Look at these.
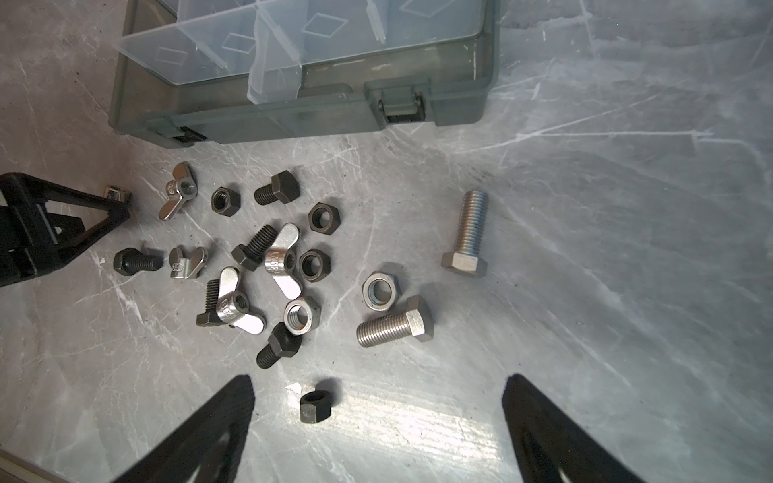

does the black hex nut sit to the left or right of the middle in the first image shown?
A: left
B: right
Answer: A
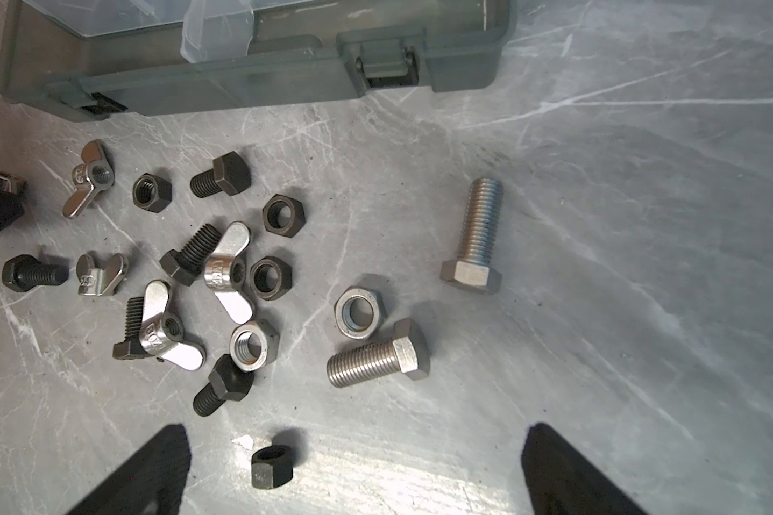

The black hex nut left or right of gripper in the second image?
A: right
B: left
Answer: B
